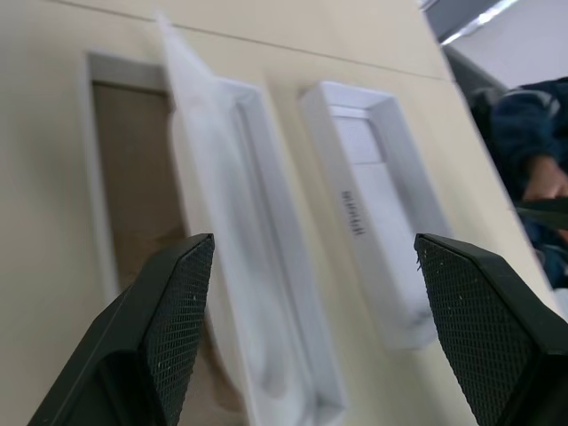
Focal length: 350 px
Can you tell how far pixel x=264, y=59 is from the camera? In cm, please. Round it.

25 cm, roughly.

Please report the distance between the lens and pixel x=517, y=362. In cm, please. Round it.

Its depth is about 6 cm.

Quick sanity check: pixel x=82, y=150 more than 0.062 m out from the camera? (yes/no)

Yes.

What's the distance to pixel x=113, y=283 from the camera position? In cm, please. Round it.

Looks like 14 cm.

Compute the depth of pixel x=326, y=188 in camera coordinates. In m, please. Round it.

It's roughly 0.24 m from the lens.

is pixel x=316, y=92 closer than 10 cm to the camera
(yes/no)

No.

